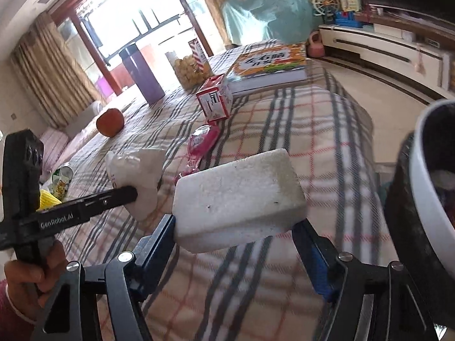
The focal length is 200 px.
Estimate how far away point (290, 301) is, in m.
0.096
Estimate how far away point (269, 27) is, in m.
1.326
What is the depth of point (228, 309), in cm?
10.6
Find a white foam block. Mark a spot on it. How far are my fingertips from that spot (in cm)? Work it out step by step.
Where the fingertips would meet: pixel (234, 219), depth ≈ 12.9 cm
White foam block: pixel (249, 199), depth ≈ 10.2 cm
Ahead = object depth − fingertip depth = 10.2 − 12.9 = -2.7 cm
Right of the fingertips ≈ 0.8 cm
Down from the fingertips ≈ -1.9 cm
Straight-line distance = √(ahead² + right² + down²) = √((-2.7)² + 0.8² + (-1.9)²) = 3.4 cm
